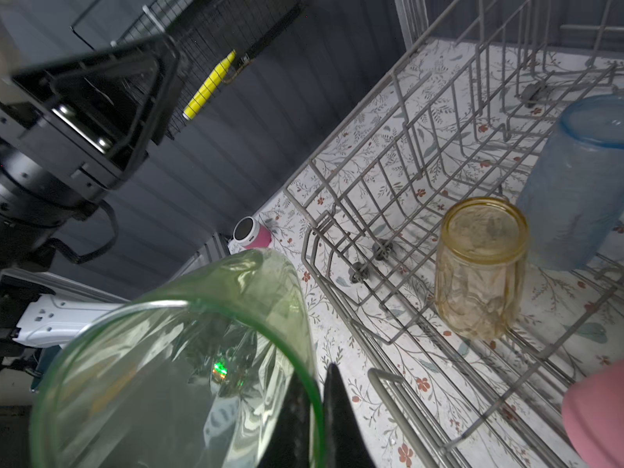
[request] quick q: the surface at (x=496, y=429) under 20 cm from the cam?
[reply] no
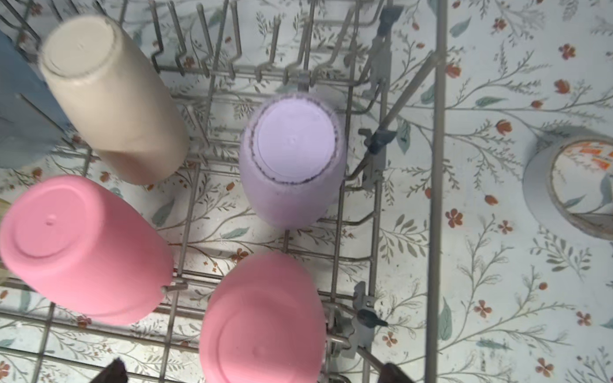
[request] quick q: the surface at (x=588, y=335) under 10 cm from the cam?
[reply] no
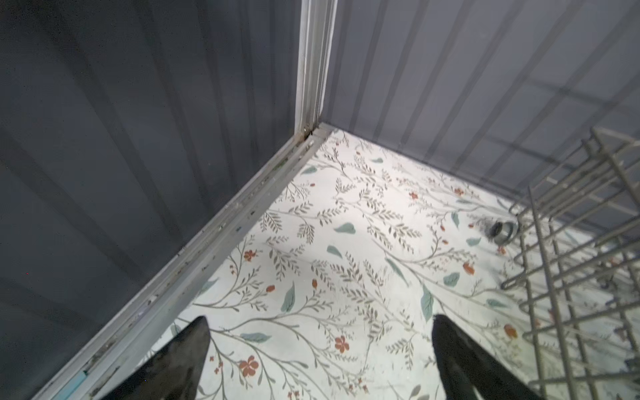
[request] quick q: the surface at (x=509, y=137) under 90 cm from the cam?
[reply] yes
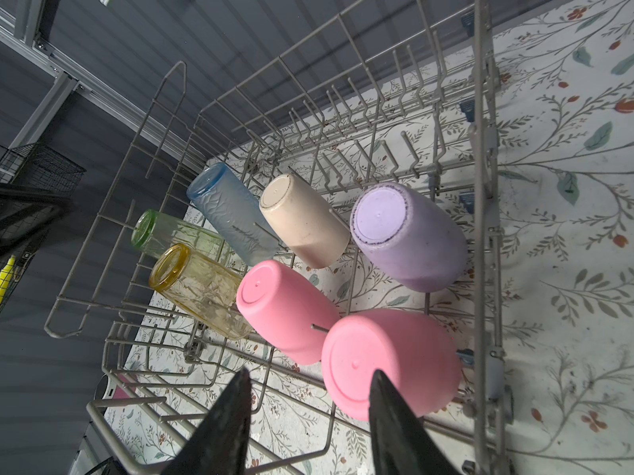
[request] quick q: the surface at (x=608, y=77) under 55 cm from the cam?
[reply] yes
